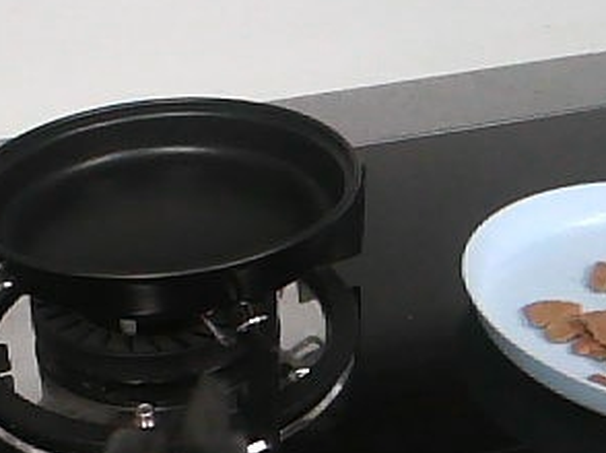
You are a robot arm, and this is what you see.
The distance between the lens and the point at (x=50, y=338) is 409 mm.
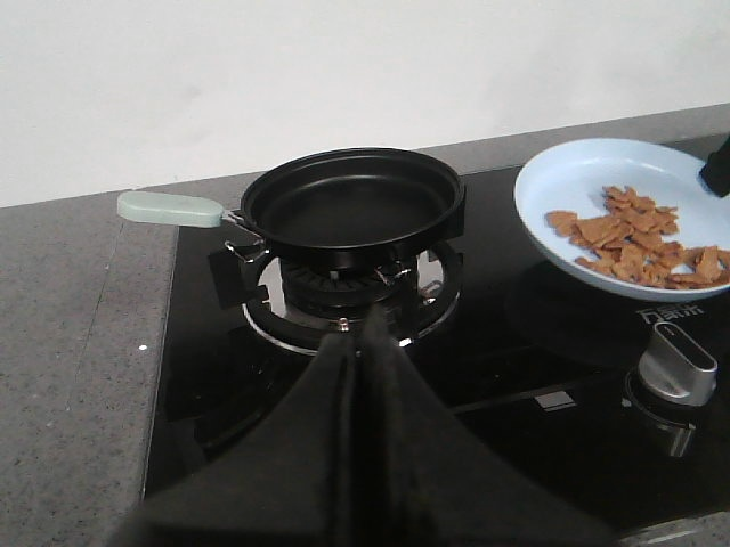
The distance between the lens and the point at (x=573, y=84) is 716 mm.
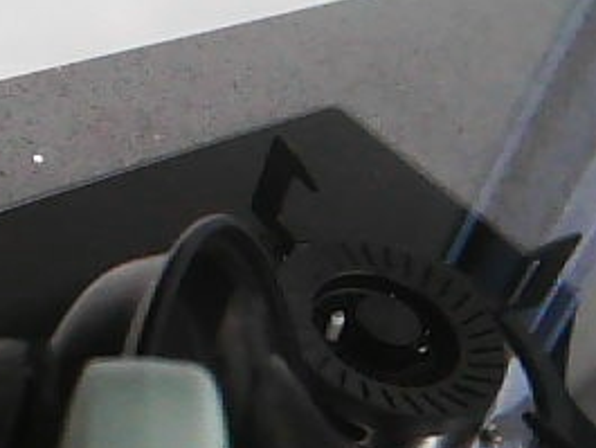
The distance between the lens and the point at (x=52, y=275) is 532 mm.
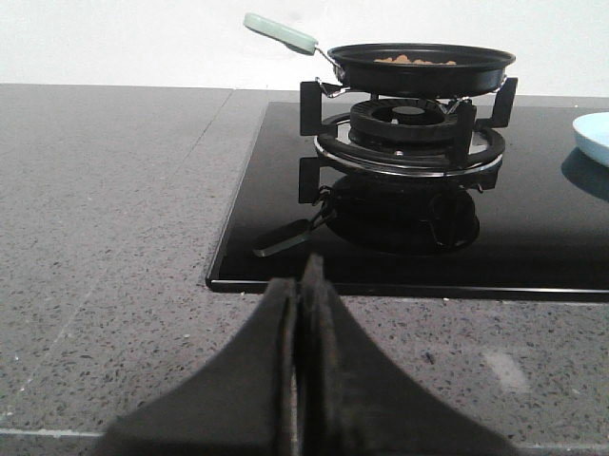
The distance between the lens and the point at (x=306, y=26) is 671 mm.
